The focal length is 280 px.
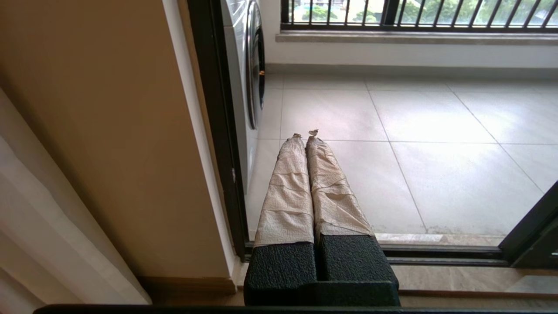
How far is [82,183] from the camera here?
2.094 ft

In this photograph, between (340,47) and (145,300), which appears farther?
(340,47)

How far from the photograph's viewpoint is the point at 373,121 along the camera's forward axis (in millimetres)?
1783

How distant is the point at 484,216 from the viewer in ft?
3.934

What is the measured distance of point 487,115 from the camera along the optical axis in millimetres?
1838

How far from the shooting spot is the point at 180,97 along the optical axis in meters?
0.470

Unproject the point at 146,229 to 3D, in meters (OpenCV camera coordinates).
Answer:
(-0.345, 0.179, 0.741)

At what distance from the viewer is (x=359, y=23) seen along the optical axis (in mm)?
2220

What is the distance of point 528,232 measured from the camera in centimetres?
91.8

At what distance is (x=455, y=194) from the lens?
1.300 metres

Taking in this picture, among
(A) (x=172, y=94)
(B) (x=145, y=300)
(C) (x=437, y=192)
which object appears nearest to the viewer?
(A) (x=172, y=94)

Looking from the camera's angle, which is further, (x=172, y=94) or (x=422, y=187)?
(x=422, y=187)

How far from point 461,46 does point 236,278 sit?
2.315 metres

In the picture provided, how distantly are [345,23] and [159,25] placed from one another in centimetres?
214.2

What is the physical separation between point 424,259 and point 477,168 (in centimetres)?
71.8

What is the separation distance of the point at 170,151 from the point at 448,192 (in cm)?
125.8

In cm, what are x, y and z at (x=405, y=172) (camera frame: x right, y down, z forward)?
(63.4, 5.9, 142.0)

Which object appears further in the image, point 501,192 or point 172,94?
point 501,192

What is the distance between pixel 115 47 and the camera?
420 millimetres

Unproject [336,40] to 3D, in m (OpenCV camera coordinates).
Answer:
(0.438, -0.910, 2.154)

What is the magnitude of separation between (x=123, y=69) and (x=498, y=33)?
2.738 metres

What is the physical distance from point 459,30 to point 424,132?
1121mm

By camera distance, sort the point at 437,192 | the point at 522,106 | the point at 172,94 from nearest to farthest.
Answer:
the point at 172,94 < the point at 437,192 < the point at 522,106
